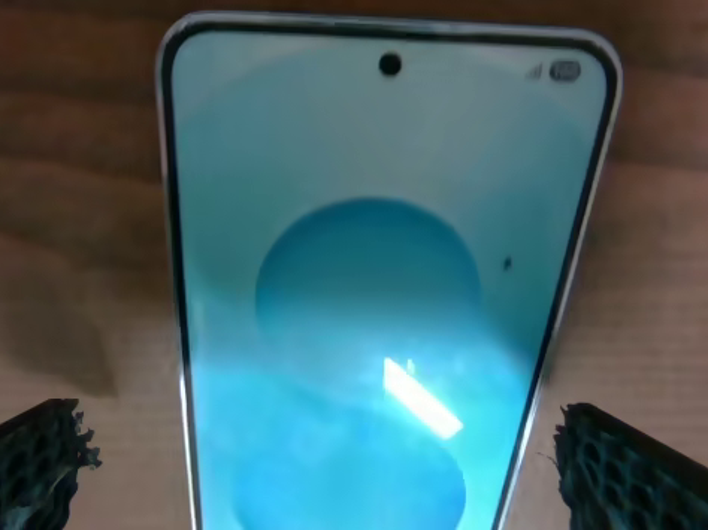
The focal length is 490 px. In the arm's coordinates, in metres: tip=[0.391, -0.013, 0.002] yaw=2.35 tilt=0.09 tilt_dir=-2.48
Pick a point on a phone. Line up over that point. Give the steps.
Phone: pixel (386, 291)
Spot straight below the gripper: (310, 423)
Gap right in the picture: about 0.013 m
Gap up in the picture: about 0.029 m
Picture right, in the arm's axes = (cos(yaw), sin(yaw)) = (cos(2.35), sin(2.35)) = (-0.703, 0.711)
Picture up, in the arm's axes = (-sin(yaw), cos(yaw)) = (-0.711, -0.703)
Move = gap right * picture right + gap up * picture up = 0.013 * (-0.703, 0.711) + 0.029 * (-0.711, -0.703) = (-0.030, -0.011) m
Goal = tip + move = (0.391, -0.013) + (-0.030, -0.011) = (0.361, -0.024) m
Distance to move = sqrt((-0.030)^2 + (-0.011)^2) = 0.032 m
Already lined up (within 0.02 m)? 0.032 >= 0.02, so no
